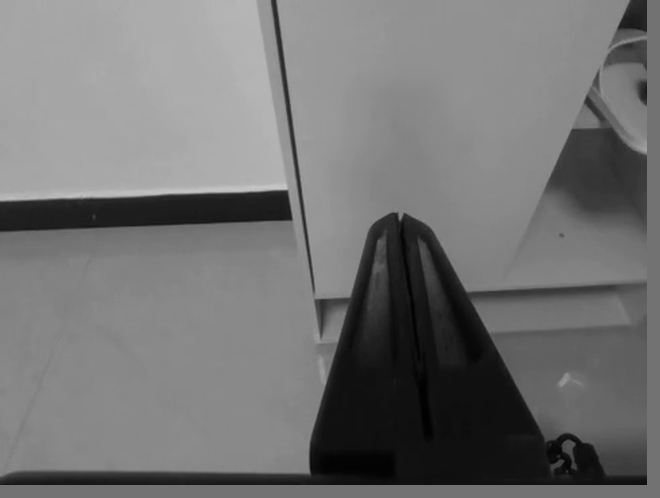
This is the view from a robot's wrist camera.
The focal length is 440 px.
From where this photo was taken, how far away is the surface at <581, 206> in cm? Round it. The depth of the surface at <581, 206> is 66 centimetres.
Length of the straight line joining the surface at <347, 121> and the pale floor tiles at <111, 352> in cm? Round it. The real-world distance between the surface at <347, 121> and the pale floor tiles at <111, 352> is approximately 57 centimetres.
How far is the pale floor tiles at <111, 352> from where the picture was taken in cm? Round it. The pale floor tiles at <111, 352> is at a depth of 73 centimetres.
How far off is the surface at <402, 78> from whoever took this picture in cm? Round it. The surface at <402, 78> appears at a camera distance of 36 centimetres.
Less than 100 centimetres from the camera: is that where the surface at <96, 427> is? yes
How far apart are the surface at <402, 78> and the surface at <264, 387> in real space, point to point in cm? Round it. Taking depth into account, the surface at <402, 78> and the surface at <264, 387> are 51 centimetres apart.
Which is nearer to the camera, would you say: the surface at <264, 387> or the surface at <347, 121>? Of the two, the surface at <264, 387> and the surface at <347, 121>, the one nearest the camera is the surface at <347, 121>.
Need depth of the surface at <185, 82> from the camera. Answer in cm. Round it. The surface at <185, 82> sits 67 centimetres from the camera.
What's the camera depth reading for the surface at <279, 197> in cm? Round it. The surface at <279, 197> appears at a camera distance of 81 centimetres.
